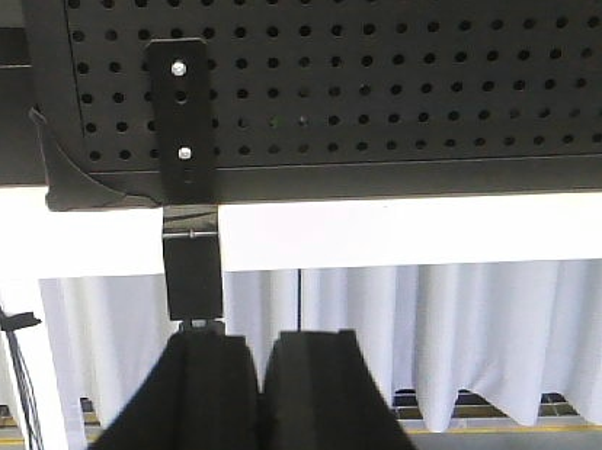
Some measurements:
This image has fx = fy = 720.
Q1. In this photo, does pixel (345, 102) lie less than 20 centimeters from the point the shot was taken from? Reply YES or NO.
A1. NO

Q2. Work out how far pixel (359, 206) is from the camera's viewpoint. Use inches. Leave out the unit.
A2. 16.0

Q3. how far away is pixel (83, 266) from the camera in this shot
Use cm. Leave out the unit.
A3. 38.1

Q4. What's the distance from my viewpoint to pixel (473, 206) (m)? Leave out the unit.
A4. 0.408

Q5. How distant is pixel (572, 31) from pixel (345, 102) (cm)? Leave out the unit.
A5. 11.7

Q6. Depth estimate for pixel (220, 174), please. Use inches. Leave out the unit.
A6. 15.4

